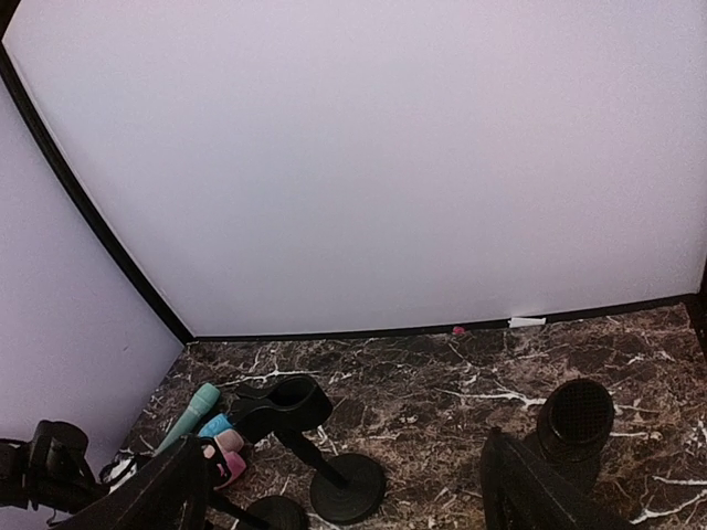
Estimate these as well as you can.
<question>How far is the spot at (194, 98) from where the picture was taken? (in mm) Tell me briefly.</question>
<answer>Approximately 522 millimetres.</answer>
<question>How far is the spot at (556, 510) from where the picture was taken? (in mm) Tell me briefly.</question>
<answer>Approximately 55 millimetres.</answer>
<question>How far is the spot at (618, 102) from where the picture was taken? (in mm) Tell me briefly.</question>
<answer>Approximately 345 millimetres.</answer>
